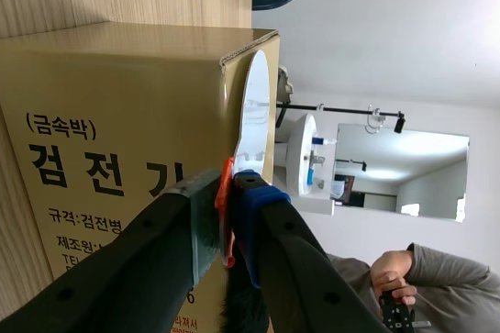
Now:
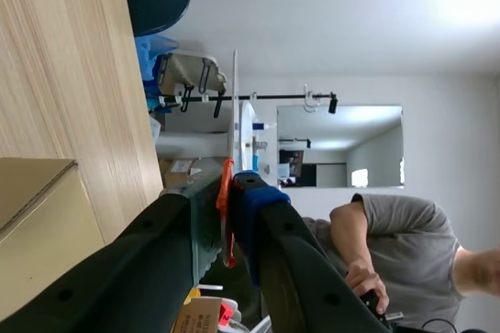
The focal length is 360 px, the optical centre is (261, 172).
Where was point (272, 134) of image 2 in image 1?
[331, 150]
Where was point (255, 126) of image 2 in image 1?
[314, 140]
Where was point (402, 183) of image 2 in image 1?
[459, 221]
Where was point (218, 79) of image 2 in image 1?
[286, 90]
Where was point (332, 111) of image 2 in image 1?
[398, 131]
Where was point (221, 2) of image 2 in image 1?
[303, 13]
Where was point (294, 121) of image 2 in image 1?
[351, 144]
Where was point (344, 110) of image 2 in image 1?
[408, 135]
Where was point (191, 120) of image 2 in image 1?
hidden
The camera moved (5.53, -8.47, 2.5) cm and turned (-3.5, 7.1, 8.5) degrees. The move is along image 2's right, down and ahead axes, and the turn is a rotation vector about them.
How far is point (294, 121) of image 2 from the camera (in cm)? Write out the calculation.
Match in image 1: (351, 144)
Lens distortion: small
Corrected for the turn = (351, 144) rotated by (3.5, -7.1, -8.5) degrees = (299, 113)
Disparity in y = 113 - 121 = -8 px, too small to triangulate
Depth by eye ~ 265.2 cm
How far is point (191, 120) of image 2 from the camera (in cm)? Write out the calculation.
Match in image 1: hidden, so can't triangulate
Depth by eye ~ 246.6 cm
